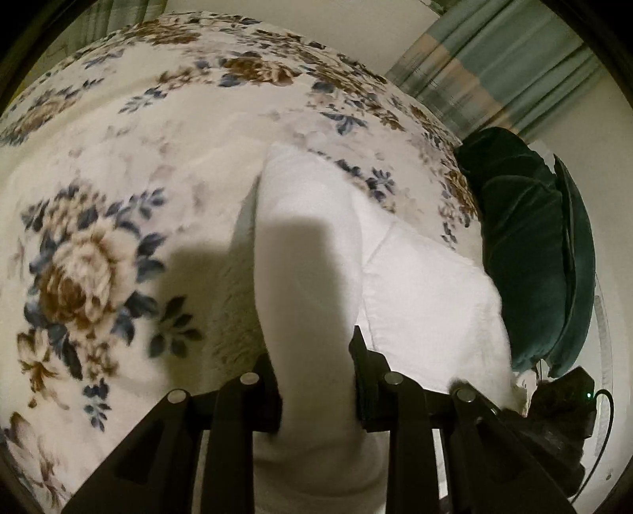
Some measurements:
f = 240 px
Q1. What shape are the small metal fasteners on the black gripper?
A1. Round

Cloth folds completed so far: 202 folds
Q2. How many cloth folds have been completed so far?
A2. So far, 202 folds have been completed.

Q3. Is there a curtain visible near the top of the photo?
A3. Yes, there is

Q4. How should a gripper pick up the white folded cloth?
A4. Pinch it gently through all its layers and lift slowly so it doesn't unfold.

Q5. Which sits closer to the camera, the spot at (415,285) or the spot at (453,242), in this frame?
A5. the spot at (415,285)

